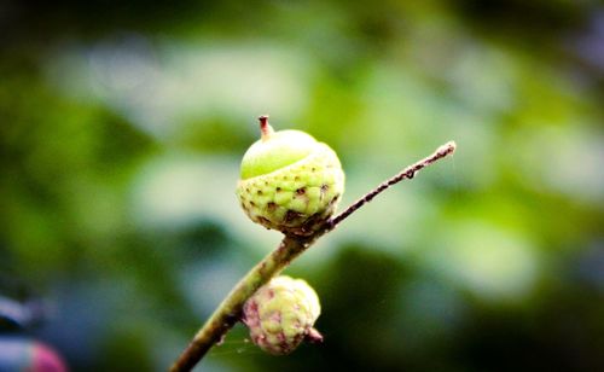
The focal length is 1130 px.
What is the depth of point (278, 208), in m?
0.166
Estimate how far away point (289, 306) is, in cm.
16.6
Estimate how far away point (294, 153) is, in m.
0.166
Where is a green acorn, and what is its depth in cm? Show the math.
Pixel: (290, 181)
Edge pixels: (260, 117), (320, 224)
Size in the image = √((320 - 260)² + (224 - 117)²) = 123 px
True size ≈ 1.8 cm
Distance = focal length × true size / size in the image = 1130 × 1.8 / 123 = 16.5 cm
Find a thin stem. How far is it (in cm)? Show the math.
Pixel: (395, 180)
Edge pixels: (329, 224), (454, 143)
Size in the image = √((454 - 329)² + (224 - 143)²) = 149 px
True size ≈ 2.0 cm
Distance = focal length × true size / size in the image = 1130 × 2.0 / 149 = 15.2 cm
